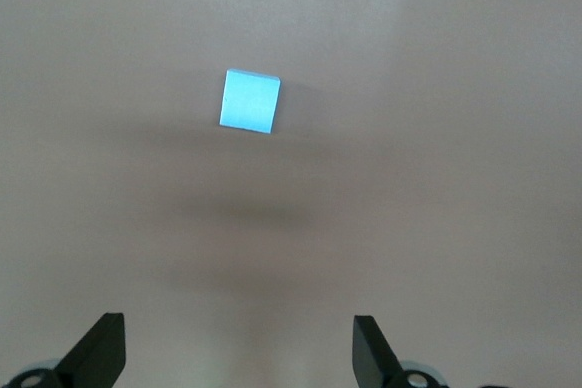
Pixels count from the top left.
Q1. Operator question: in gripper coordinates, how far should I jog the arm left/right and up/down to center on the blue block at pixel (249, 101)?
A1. 8 millimeters left / 122 millimeters up

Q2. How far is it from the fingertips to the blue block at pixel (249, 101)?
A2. 312 millimeters

